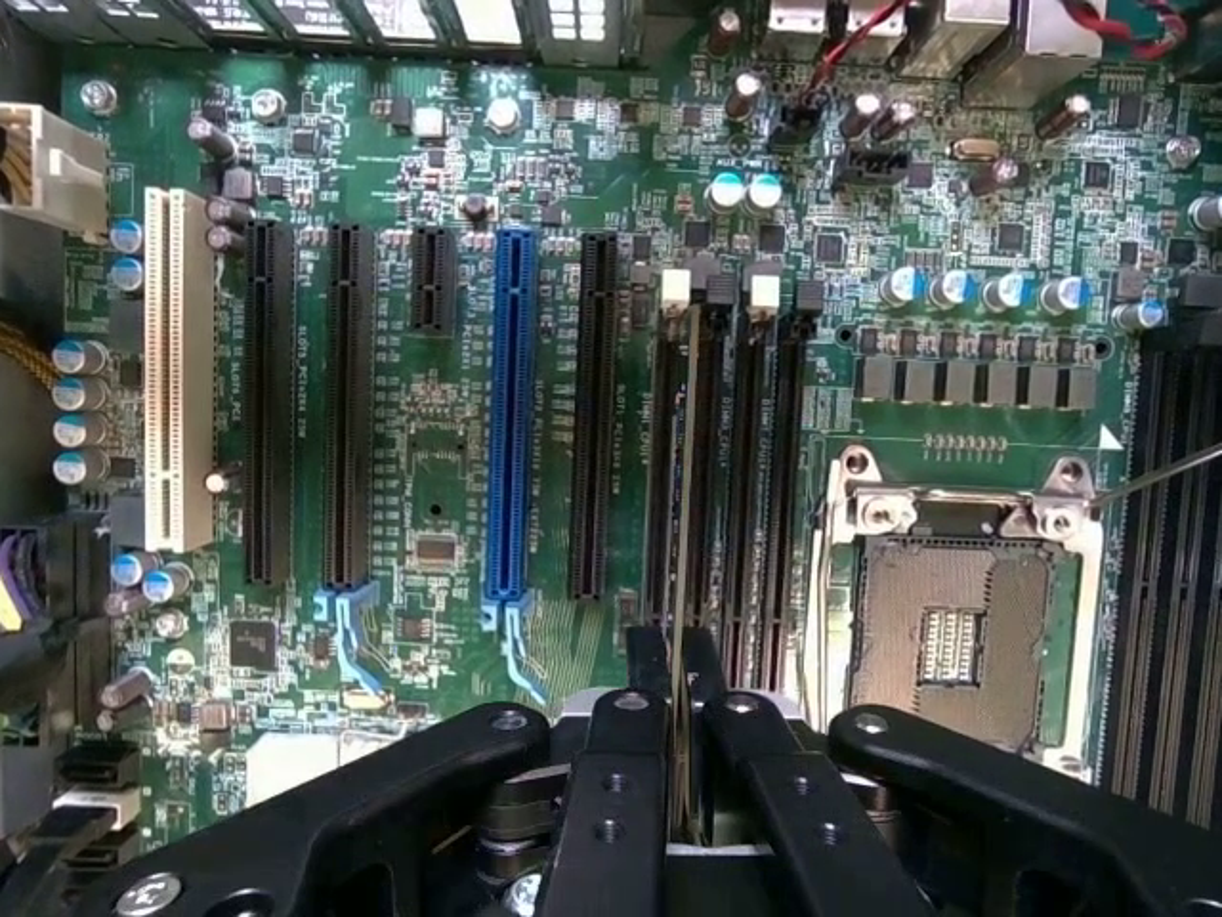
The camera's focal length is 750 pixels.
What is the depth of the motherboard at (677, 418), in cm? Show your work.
Actual size ≈ 27.3 cm
Opposite edges: (66, 449), (1136, 395)
Apparent size = √((1136 − 66)² + (449 − 395)²) = 1071 px
Depth = focal length × actual size ÷ apparent size = 750 × 27.3 ÷ 1071 = 19.1 cm
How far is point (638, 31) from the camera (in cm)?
17.4
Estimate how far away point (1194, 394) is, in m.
0.19
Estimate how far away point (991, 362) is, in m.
0.19
